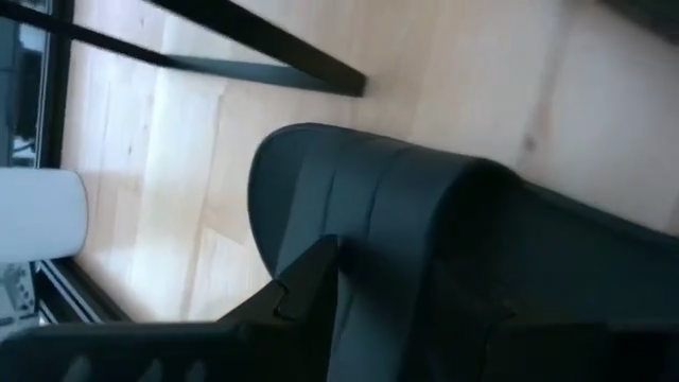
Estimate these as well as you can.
Depth estimate for the spot at (259, 168), please. Reply in plain English. Estimated at 20.5 cm.
Depth estimate for the spot at (53, 294), please. Reply in plain English. Estimated at 36.1 cm.
Depth estimate for the spot at (29, 70), please. Reply in plain English. Estimated at 38.7 cm.
Depth estimate for the spot at (16, 212), please. Reply in plain English. Estimated at 31.5 cm.
Depth estimate for the spot at (315, 259), please. Reply in plain English. Estimated at 8.7 cm.
Depth estimate for the spot at (266, 135), please. Reply in plain English. Estimated at 21.2 cm.
What's the depth to the spot at (517, 279)? Reply in plain English. Maybe 12.7 cm.
What distance is there between the spot at (29, 70) and the spot at (266, 135)? Reply in plain English. I'd say 37.2 cm.
